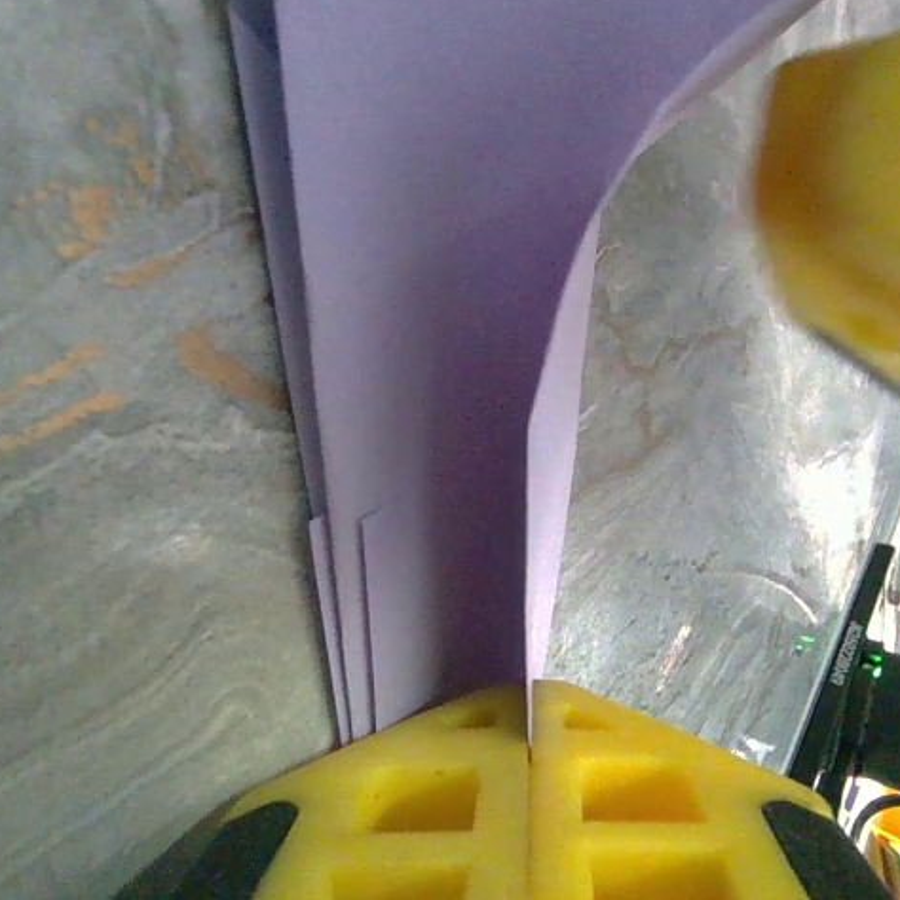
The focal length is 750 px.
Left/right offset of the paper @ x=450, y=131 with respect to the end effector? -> Left 7 millimeters
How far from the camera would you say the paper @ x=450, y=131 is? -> 70 millimeters
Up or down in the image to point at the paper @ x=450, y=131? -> Up
